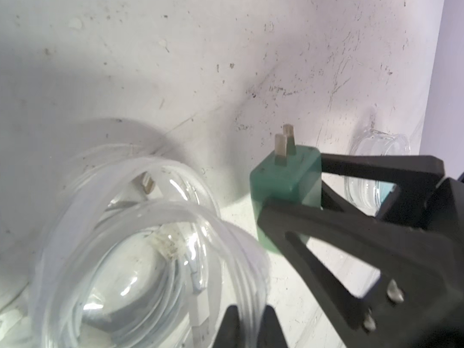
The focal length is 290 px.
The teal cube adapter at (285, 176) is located 0.06 metres from the end effector's fingertips.
